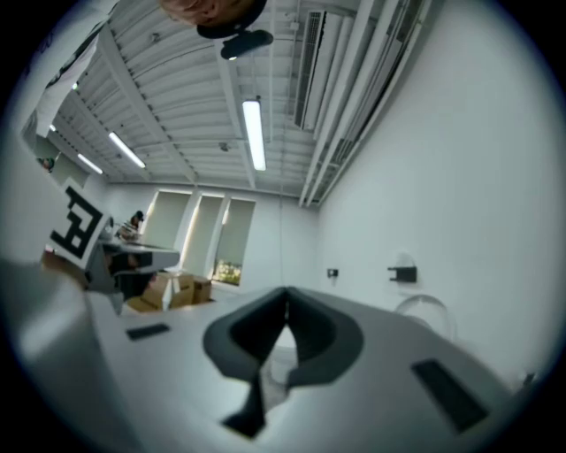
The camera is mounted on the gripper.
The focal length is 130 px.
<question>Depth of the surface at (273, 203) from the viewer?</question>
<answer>321 centimeters</answer>
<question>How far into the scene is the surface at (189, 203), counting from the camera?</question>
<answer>303 centimeters</answer>
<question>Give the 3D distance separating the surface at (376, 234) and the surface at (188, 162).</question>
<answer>371 centimeters</answer>
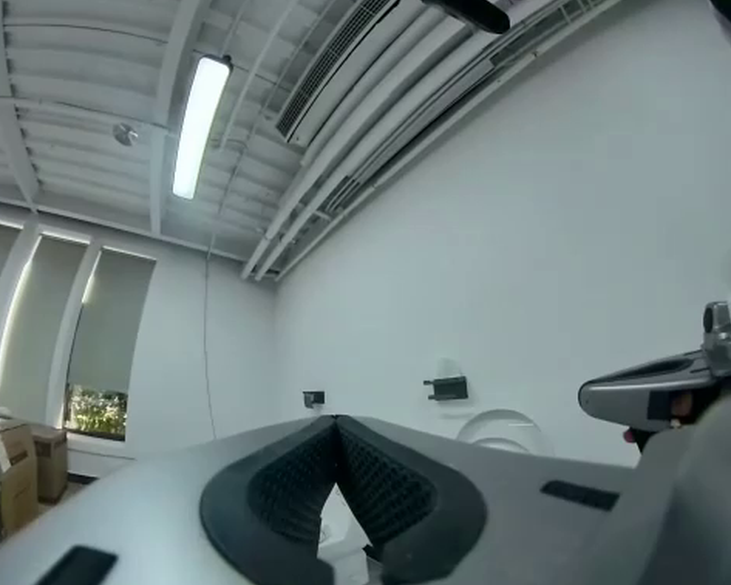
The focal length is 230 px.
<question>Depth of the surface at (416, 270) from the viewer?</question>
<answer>133 centimeters</answer>
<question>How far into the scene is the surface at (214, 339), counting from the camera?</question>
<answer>222 centimeters</answer>
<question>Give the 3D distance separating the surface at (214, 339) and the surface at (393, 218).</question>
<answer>222 centimeters</answer>
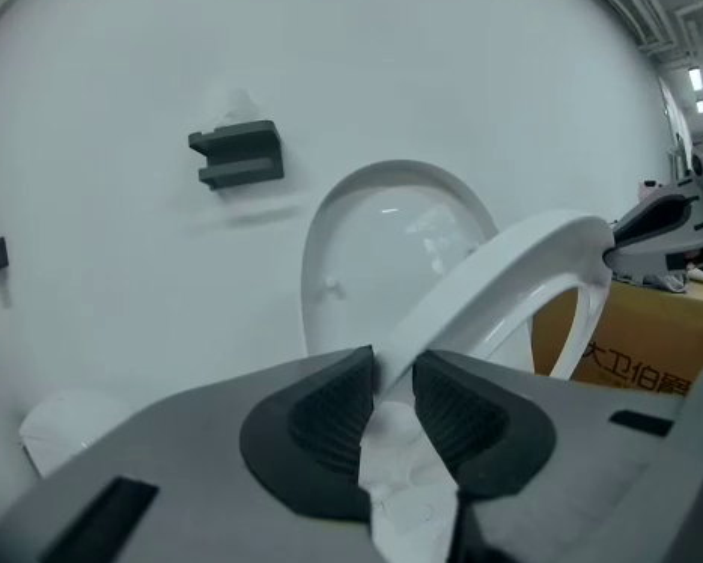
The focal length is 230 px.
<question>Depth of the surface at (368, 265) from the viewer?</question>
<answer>34 centimeters</answer>
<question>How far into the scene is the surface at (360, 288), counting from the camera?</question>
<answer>34 centimeters</answer>
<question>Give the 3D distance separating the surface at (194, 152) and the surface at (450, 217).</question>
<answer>56 centimeters</answer>
